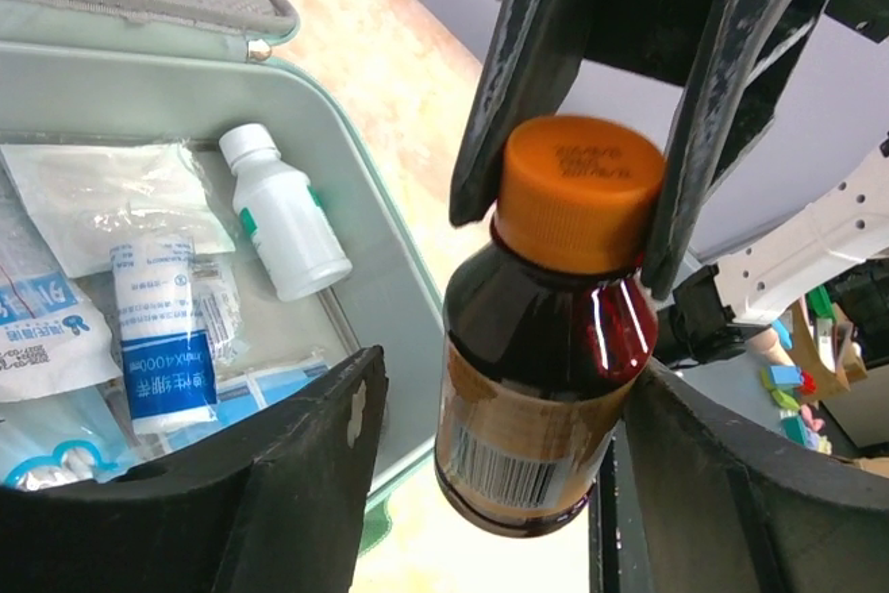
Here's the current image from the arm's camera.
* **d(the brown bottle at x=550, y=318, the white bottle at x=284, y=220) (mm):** 257
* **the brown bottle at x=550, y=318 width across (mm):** 41
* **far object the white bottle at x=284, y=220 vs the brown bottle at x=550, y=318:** white bottle
